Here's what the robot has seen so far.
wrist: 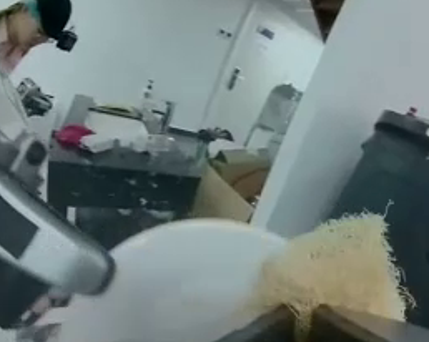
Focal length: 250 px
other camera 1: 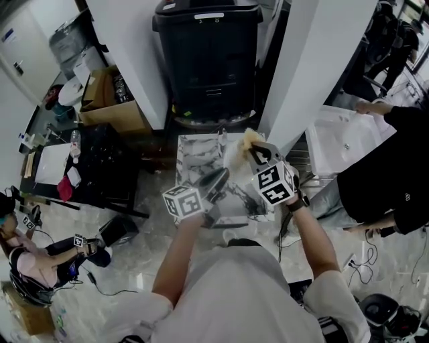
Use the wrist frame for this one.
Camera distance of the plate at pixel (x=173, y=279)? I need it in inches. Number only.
4.9
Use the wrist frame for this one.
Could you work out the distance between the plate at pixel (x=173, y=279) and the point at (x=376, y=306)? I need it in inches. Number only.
3.8
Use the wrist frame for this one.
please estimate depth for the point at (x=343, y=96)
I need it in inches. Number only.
31.0
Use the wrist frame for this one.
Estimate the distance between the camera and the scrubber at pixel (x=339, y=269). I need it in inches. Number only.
3.6
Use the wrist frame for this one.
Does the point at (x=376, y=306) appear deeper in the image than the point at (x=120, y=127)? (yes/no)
No.
